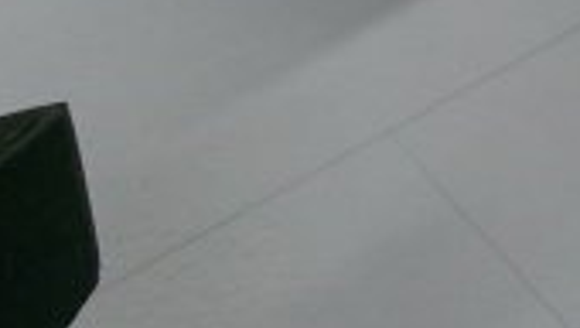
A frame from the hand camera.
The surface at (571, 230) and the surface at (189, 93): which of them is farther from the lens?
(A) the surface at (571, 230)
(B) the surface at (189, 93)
B
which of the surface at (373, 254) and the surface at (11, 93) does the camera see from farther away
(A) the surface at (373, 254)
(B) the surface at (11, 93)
B
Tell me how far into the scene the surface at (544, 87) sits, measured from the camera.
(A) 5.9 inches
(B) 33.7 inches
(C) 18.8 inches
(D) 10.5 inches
D
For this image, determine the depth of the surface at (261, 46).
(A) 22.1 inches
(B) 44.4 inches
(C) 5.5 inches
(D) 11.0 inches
D
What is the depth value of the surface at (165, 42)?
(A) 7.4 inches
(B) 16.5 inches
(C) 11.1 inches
C
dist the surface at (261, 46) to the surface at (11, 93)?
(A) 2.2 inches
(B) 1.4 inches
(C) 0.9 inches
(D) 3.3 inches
D
